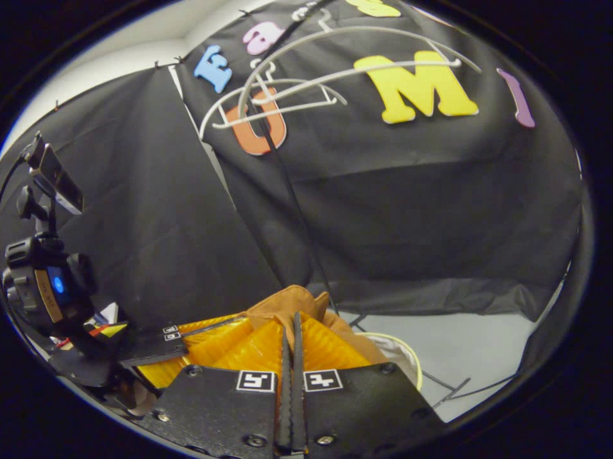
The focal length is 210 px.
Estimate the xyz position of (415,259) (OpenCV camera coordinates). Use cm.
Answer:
(50.2, 15.3, 83.5)

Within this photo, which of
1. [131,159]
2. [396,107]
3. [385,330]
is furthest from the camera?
[385,330]

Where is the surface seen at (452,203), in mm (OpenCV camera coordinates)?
(529, -111, 596)

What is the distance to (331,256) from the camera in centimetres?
102.8

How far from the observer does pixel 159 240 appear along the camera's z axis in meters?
0.804

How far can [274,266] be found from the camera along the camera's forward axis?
1181 mm

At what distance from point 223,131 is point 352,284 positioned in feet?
3.857

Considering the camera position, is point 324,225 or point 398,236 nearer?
point 398,236

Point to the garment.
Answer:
(288, 298)

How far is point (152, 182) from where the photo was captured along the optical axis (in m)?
0.717

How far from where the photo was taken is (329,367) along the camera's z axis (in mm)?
74

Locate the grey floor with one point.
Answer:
(467, 345)

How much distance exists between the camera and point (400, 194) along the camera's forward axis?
67.8cm

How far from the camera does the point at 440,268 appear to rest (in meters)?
0.812

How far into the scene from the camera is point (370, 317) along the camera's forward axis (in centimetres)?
117.7

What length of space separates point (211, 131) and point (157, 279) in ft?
3.127

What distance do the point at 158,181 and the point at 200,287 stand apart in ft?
2.156

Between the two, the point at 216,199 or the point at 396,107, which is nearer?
the point at 396,107

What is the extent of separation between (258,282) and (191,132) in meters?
1.019
